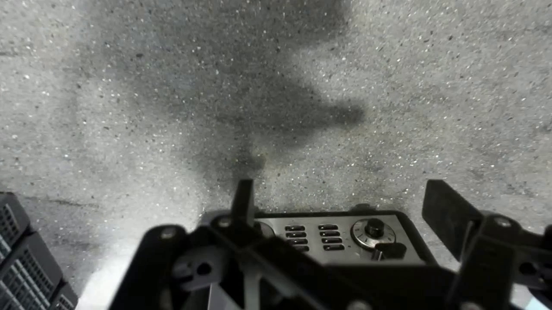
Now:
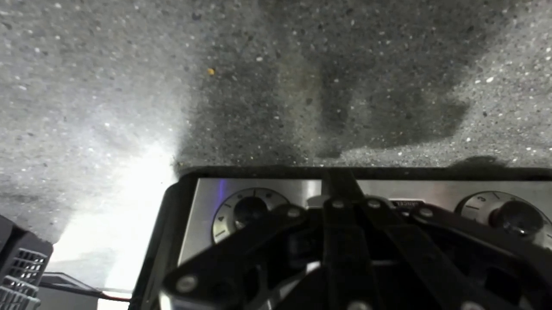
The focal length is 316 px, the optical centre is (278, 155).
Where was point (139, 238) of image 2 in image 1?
hidden
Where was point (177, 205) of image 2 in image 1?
hidden
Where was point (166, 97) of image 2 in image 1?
[212, 172]
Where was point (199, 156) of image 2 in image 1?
[219, 207]
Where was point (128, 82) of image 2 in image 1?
[196, 165]
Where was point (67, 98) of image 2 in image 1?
[161, 173]
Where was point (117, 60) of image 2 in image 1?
[195, 155]
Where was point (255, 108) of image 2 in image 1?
[253, 178]
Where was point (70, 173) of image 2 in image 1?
[135, 222]
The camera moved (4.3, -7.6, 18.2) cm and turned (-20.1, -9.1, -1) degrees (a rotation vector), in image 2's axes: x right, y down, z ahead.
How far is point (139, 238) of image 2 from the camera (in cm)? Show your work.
Same point in image 1: hidden, so can't triangulate
Estimated depth ~ 32.9 cm
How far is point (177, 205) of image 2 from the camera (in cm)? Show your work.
Same point in image 1: hidden, so can't triangulate
Estimated depth ~ 20.1 cm
